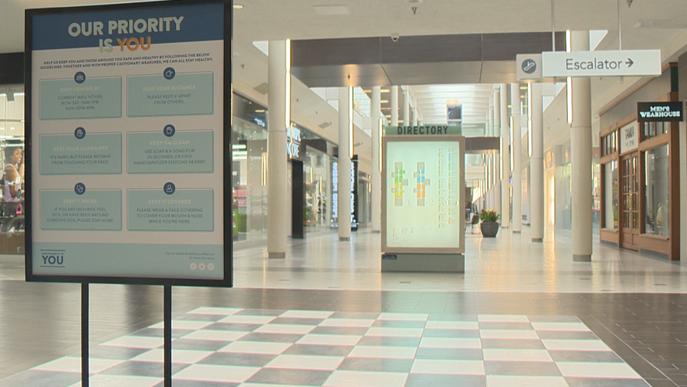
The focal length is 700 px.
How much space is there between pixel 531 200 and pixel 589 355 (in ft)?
64.7

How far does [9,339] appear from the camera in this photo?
5.61 metres

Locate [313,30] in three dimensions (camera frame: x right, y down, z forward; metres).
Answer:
(-0.48, -2.53, 10.94)

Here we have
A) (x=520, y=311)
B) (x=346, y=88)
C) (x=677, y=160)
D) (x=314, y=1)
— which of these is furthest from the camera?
(x=346, y=88)

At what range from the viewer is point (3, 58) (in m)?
13.3

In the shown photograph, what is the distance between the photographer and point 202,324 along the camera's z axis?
632 centimetres

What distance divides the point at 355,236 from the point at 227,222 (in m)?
24.0

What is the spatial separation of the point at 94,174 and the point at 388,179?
981 centimetres

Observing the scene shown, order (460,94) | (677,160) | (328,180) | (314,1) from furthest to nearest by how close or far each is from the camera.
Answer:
(460,94) → (328,180) → (677,160) → (314,1)

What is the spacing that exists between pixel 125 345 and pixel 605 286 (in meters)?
6.58

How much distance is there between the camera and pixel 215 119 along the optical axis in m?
2.53

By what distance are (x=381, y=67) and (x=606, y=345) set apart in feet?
36.7

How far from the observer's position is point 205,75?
257cm

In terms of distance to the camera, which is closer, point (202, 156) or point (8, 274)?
point (202, 156)

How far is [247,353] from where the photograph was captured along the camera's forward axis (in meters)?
5.06

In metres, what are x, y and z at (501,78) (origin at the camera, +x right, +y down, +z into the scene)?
(3.83, -2.80, 17.27)

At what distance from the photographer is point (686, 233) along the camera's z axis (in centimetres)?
1326

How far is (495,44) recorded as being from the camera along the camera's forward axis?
49.1 ft

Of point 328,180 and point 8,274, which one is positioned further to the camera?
point 328,180

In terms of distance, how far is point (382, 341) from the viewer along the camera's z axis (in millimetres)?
5560

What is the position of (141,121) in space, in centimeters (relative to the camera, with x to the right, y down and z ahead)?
(-75, -27, 259)

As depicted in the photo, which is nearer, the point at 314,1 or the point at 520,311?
the point at 520,311

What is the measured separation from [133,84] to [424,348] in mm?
3404
